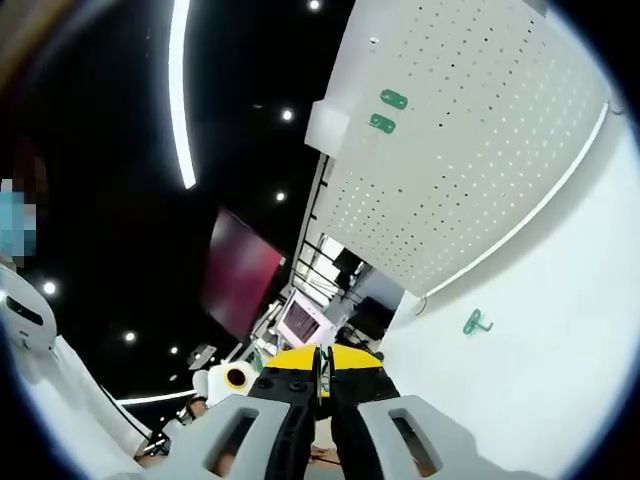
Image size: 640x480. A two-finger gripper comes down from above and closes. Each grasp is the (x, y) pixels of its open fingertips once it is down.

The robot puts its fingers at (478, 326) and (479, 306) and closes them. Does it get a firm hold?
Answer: No

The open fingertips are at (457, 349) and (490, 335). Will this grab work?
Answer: No

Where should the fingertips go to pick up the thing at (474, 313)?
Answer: [[461, 329], [491, 315]]

